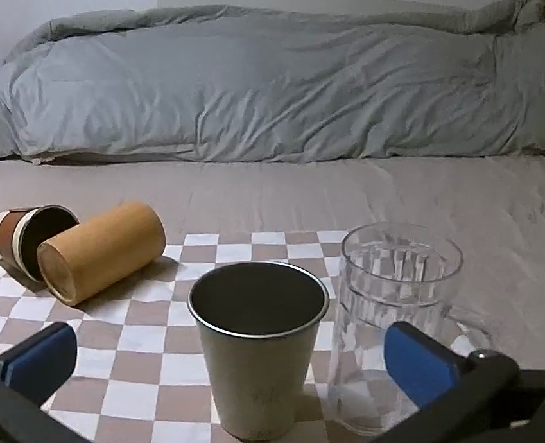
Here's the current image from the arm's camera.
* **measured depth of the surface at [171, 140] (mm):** 1061
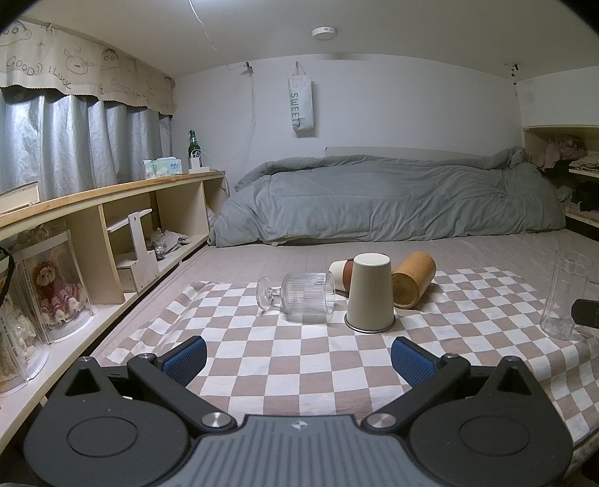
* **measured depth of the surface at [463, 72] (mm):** 1144
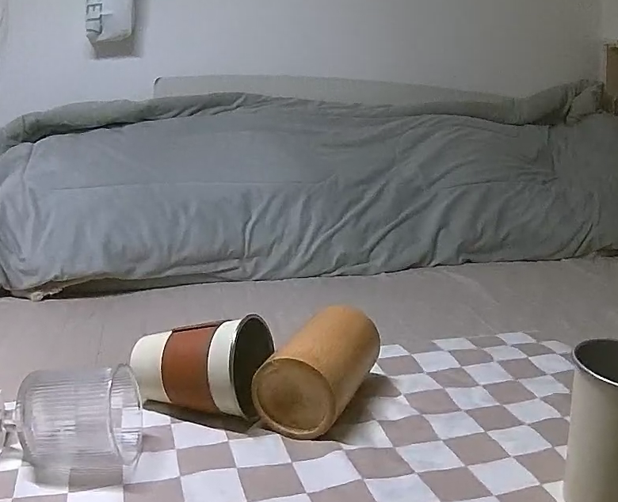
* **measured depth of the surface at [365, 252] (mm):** 1172
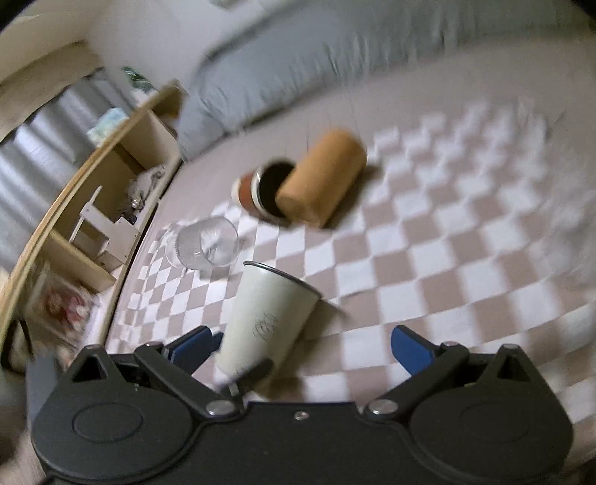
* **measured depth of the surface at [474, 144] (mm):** 290
